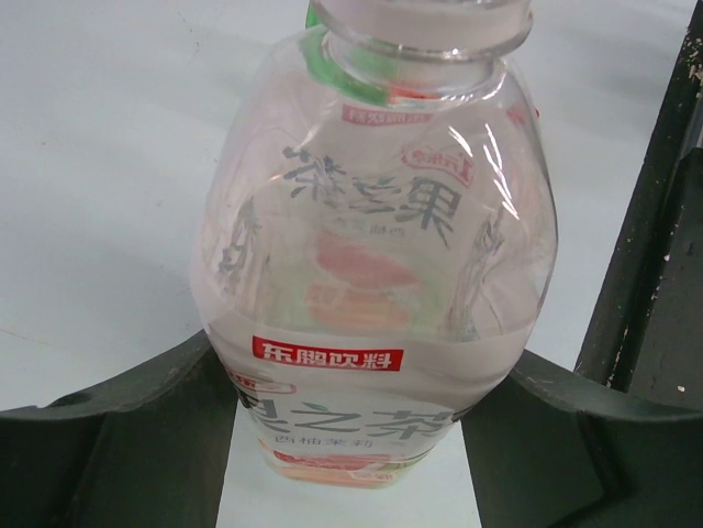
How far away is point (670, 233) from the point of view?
31.0 cm

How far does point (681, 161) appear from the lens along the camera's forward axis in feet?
1.093

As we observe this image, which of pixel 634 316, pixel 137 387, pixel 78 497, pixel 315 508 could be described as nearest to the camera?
pixel 78 497

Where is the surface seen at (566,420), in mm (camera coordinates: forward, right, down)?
(69, 34, 25)

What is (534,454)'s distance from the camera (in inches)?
3.19

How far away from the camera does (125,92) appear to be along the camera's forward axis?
38.3 centimetres

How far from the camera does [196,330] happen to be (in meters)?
0.311

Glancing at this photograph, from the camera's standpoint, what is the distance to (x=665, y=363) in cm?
28.1

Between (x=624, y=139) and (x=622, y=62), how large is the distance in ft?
0.249

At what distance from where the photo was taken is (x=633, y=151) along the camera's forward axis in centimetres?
33.3

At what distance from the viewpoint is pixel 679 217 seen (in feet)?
1.021

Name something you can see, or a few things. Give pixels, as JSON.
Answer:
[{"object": "wide bottle", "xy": [374, 231]}]

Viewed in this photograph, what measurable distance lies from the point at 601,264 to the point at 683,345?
0.239 feet

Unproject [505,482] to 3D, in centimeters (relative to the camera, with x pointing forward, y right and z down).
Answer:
(9.6, 3.4, 4.8)

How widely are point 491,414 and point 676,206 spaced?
0.303 meters

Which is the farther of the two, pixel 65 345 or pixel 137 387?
pixel 65 345

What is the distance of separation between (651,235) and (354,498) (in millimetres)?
281

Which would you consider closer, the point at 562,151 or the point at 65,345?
the point at 65,345
